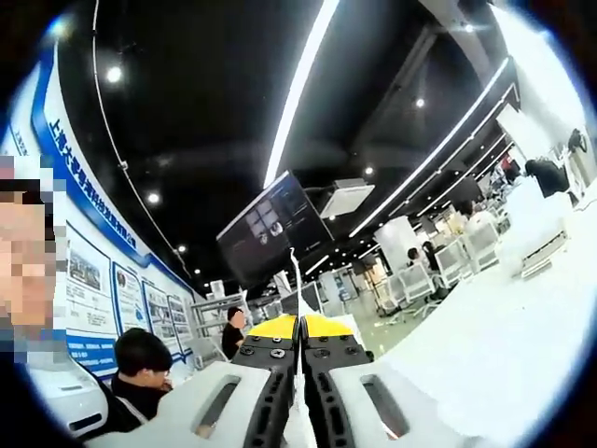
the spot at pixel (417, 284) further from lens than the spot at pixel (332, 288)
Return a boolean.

False

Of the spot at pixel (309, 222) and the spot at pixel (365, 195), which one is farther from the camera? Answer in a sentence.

The more distant is the spot at pixel (365, 195).

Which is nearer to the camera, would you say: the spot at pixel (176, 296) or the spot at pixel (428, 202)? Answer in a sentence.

The spot at pixel (176, 296) is nearer.

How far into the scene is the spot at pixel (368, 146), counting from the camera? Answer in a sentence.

It's 2.84 m away.

